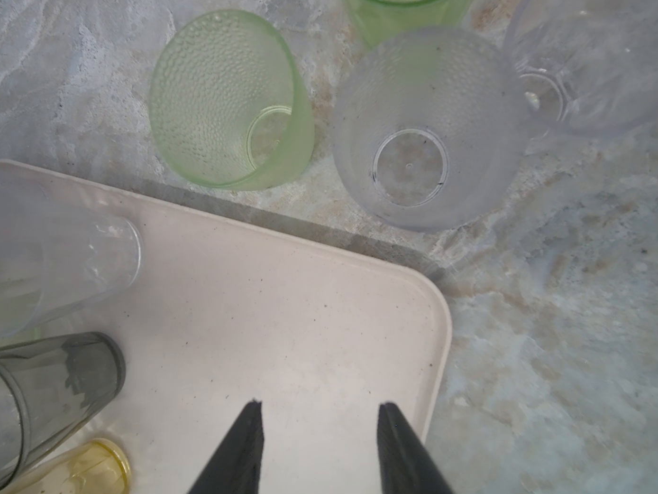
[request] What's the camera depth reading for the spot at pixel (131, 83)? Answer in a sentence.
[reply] The depth is 23.8 centimetres.
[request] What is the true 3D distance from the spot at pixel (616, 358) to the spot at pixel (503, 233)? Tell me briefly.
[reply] Looks like 8.8 centimetres.
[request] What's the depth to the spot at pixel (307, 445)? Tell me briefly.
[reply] Depth: 22.1 centimetres.
